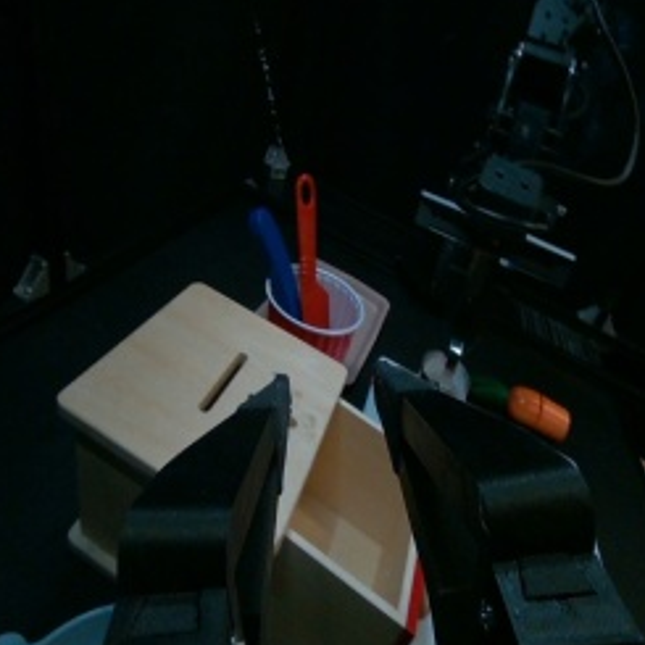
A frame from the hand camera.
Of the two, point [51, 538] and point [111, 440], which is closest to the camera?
point [111, 440]
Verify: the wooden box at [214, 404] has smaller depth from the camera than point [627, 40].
yes
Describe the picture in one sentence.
A dark gripper reaches over a wooden box with a slotted lid and an open drawer, with a red cup holding a red and a blue utensil behind it and another robot arm in the dim background.
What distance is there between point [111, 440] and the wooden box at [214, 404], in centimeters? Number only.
6.2
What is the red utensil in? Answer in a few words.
A red cup with a white rim.
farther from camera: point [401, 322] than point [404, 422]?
yes
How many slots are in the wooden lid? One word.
One
